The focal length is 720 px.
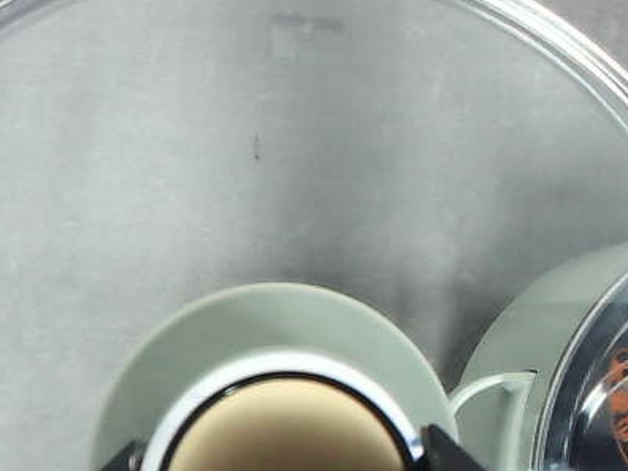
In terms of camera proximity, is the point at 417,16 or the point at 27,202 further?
the point at 417,16

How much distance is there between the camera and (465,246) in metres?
0.433

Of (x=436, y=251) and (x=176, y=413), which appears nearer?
(x=176, y=413)

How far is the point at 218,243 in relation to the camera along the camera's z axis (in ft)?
1.387

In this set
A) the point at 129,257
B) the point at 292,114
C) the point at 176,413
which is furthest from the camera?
the point at 292,114

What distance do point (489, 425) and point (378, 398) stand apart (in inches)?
8.41

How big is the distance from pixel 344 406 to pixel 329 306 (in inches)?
1.11

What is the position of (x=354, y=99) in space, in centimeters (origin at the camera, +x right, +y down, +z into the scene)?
(2.5, -8.4, 45.0)

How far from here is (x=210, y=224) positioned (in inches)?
16.73

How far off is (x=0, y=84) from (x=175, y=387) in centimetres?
37.4

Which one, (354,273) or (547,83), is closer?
(354,273)

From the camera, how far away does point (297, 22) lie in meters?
0.459

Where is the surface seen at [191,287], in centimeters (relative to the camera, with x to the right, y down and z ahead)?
(-7.2, 3.0, 41.6)

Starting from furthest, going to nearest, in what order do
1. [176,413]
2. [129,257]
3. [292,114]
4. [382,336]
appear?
[292,114], [129,257], [382,336], [176,413]

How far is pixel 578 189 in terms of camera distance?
0.448 meters

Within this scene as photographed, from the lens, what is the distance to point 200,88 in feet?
1.456

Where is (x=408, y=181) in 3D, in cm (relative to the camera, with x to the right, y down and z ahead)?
(5.7, -3.2, 44.0)

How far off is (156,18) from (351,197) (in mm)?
164

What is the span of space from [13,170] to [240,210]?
0.135m

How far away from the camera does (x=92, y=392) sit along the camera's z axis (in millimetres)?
399

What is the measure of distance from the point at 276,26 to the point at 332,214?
12.5cm

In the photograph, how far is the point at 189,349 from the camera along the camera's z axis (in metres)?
0.124

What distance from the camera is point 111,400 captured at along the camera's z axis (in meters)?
0.129
